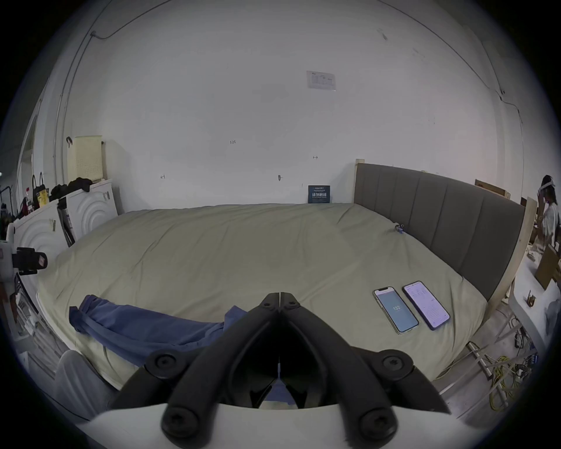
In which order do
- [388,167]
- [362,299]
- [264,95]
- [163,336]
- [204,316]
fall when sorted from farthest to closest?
[264,95] > [388,167] > [362,299] > [204,316] > [163,336]

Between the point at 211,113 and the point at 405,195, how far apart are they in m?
1.35

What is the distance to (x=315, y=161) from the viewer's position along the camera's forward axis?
118.2 cm

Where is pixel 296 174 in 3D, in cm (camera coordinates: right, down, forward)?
(12.1, -37.8, 121.4)

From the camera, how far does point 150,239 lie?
24.95 inches

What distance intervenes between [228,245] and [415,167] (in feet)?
5.76

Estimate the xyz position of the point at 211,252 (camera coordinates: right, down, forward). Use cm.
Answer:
(-24.9, 9.9, 56.5)

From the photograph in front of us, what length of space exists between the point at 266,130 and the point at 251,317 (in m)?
1.24

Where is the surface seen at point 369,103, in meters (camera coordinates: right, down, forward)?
(0.736, -1.003, 0.999)

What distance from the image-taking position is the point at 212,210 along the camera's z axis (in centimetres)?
105.5

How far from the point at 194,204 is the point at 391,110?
189.3 centimetres

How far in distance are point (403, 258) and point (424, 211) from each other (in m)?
0.23

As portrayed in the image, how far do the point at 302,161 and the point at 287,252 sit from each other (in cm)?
84.6

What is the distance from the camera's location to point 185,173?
114.7 cm

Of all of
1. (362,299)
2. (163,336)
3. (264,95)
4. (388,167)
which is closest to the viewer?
(163,336)

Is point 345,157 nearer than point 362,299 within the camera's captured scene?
No

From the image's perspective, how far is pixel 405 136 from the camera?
1101 mm

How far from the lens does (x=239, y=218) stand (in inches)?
35.06

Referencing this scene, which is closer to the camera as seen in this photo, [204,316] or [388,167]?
[204,316]

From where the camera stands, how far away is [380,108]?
39.86 inches

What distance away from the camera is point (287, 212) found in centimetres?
95.7

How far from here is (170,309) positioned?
31.5 cm

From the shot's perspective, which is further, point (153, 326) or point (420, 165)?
point (420, 165)
